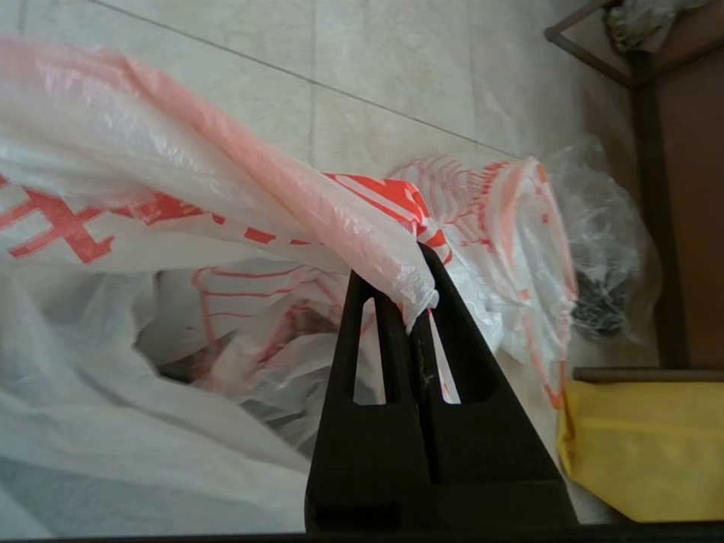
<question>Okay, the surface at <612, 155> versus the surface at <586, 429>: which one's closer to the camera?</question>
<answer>the surface at <586, 429></answer>
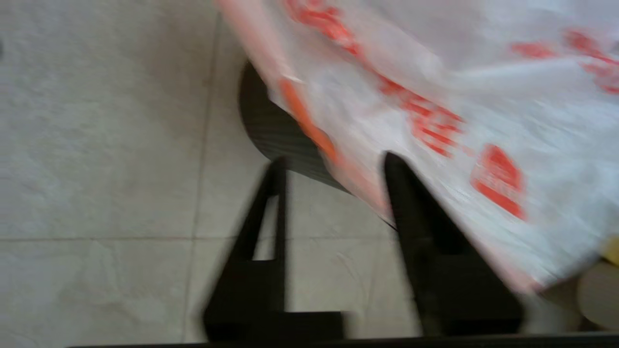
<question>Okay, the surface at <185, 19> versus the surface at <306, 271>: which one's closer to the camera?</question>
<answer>the surface at <185, 19></answer>
